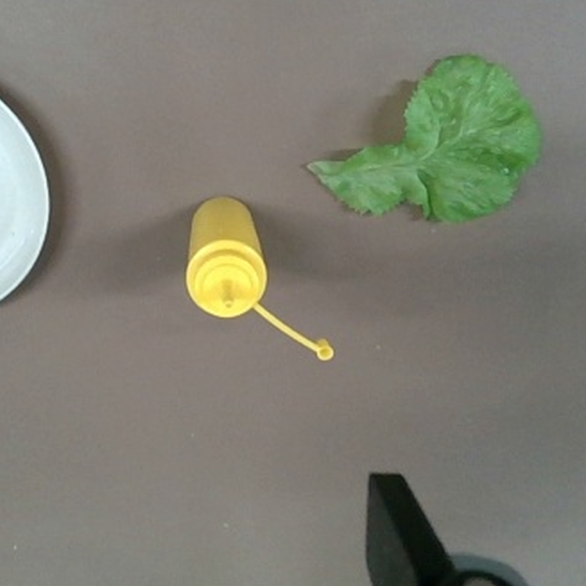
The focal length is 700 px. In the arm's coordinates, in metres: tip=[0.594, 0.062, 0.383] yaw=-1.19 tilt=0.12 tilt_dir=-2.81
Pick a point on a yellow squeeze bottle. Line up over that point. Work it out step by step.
Yellow squeeze bottle: pixel (224, 258)
Where the gripper would land: (199, 195)
Gap right in the picture ≈ 0.017 m
Gap up in the picture ≈ -0.011 m
Picture right, in the arm's axes = (cos(yaw), sin(yaw)) = (cos(-1.19), sin(-1.19)) = (0.372, -0.928)
Picture up, in the arm's axes = (-sin(yaw), cos(yaw)) = (0.928, 0.372)
Move = gap right × picture right + gap up × picture up = 0.017 × (0.372, -0.928) + (-0.011) × (0.928, 0.372) = (-0.004, -0.020) m
Goal = tip + move = (0.594, 0.062) + (-0.004, -0.020) = (0.590, 0.042) m
Distance to move = √((-0.004)² + (-0.020)²) = 0.02040 m
Lined up already (within 0.02 m)? 0.02040 ≥ 0.02, so no
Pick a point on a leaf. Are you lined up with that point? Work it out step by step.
Leaf: pixel (472, 142)
Where the gripper would land: (199, 195)
Gap right in the picture ≈ 0.204 m
Gap up in the picture ≈ 0.040 m
Picture right, in the arm's axes = (cos(yaw), sin(yaw)) = (cos(-1.19), sin(-1.19)) = (0.372, -0.928)
Picture up, in the arm's axes = (-sin(yaw), cos(yaw)) = (0.928, 0.372)
Move = gap right × picture right + gap up × picture up = 0.204 × (0.372, -0.928) + 0.040 × (0.928, 0.372) = (0.113, -0.174) m
Goal = tip + move = (0.594, 0.062) + (0.113, -0.174) = (0.707, -0.112) m
Distance to move = √(0.113² + (-0.174)²) = 0.207 m
Lined up (within 0.02 m)? 0.207 ≥ 0.02, so no
